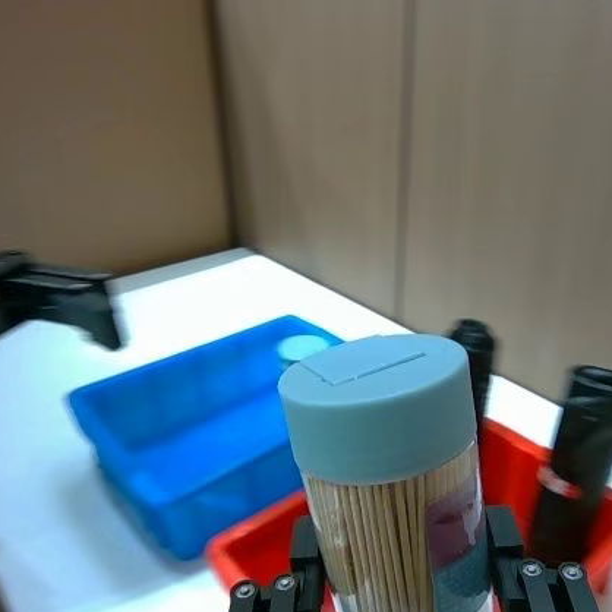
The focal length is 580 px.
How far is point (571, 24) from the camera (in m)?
0.47
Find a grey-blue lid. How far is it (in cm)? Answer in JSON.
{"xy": [379, 410], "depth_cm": 11.8}
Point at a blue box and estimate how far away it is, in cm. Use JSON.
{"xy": [186, 428], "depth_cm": 55.2}
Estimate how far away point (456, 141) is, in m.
0.60
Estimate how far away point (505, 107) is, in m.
0.55
